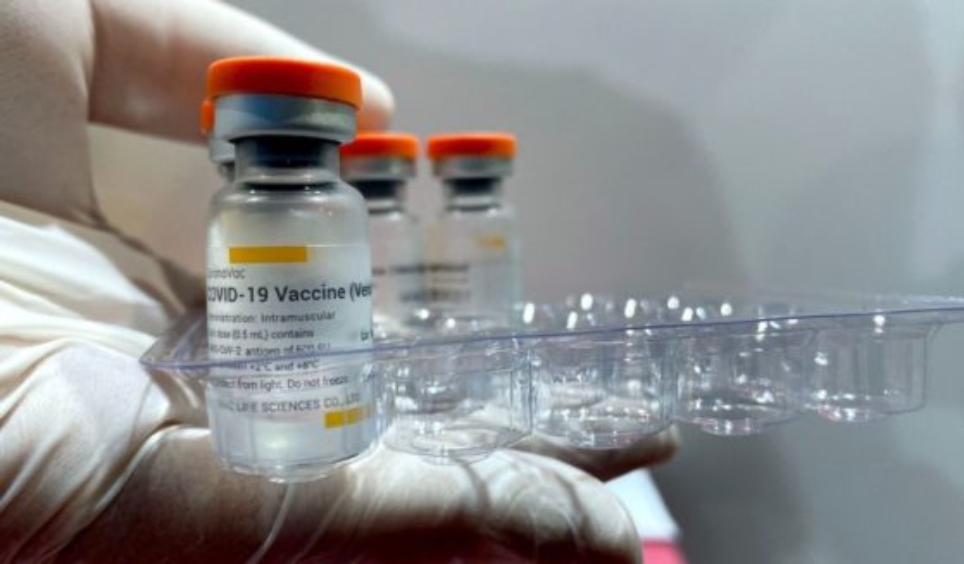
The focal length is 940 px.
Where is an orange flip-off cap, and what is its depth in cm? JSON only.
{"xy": [285, 78], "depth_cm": 8.4}
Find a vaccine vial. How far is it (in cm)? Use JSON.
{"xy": [287, 271], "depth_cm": 8.5}
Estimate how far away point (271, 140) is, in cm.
8.8
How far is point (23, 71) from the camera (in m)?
0.105
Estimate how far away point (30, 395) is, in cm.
9.0
